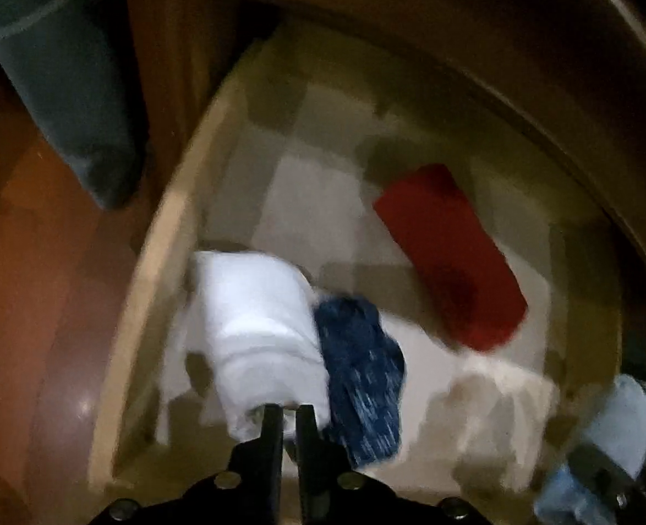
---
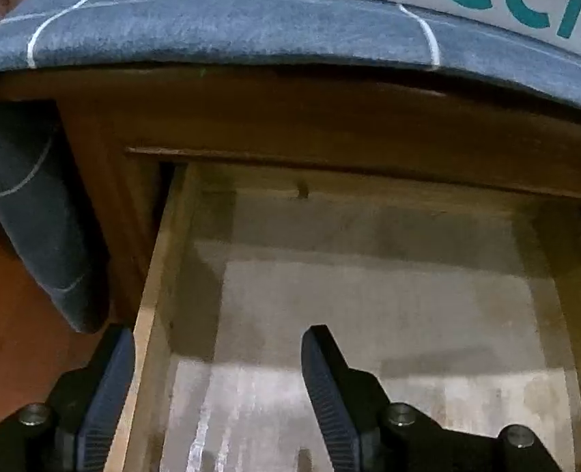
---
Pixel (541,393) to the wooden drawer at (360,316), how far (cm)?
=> Around 17.4 cm
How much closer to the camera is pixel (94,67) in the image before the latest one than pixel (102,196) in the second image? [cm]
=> 11.5 cm
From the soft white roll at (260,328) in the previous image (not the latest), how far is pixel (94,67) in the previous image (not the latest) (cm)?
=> Around 14.6 cm
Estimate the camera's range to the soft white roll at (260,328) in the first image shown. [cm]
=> Around 12.6 cm
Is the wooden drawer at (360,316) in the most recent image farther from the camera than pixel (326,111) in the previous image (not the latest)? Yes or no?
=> Yes
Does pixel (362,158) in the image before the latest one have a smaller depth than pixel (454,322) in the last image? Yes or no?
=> Yes
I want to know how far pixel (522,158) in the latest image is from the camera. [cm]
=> Around 19.7 cm
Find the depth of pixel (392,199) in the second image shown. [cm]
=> Around 38.4 cm
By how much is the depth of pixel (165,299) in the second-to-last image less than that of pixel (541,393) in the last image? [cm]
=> 14.0 cm
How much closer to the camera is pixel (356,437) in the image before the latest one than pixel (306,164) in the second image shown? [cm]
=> 5.6 cm
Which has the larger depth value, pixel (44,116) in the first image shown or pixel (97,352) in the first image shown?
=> Pixel (97,352) in the first image shown
